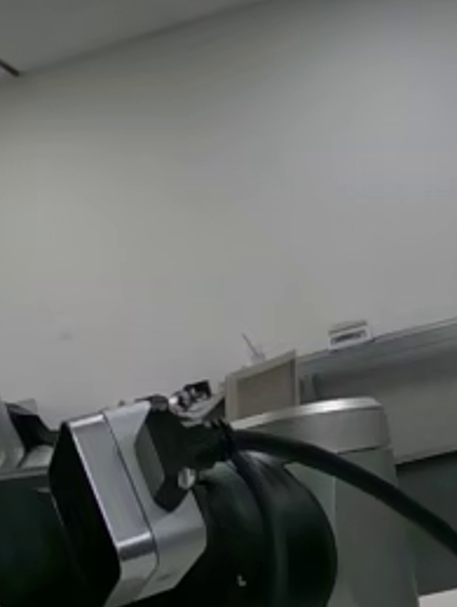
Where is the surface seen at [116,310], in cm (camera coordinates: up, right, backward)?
(-5.6, -65.9, -556.4)

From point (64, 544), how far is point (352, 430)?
0.146 metres

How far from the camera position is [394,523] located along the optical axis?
1.211 ft

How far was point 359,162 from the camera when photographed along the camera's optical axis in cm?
530.0

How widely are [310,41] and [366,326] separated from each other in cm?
161.1

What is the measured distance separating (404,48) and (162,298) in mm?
1934

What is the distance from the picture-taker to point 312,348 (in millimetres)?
5316

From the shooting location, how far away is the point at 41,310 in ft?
18.549

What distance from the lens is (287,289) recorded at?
5.358 metres

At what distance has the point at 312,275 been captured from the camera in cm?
533.0

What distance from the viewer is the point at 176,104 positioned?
552.7 centimetres

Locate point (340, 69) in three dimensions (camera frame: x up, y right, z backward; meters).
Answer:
(1.277, 0.630, -5.342)

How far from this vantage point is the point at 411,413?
17.014ft

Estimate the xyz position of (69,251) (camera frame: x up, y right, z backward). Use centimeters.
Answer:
(28.5, -93.4, -563.0)

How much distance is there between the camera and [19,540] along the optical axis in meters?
0.270

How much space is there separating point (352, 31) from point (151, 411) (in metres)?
5.374

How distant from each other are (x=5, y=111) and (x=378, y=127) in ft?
7.153

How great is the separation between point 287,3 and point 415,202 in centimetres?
131.5
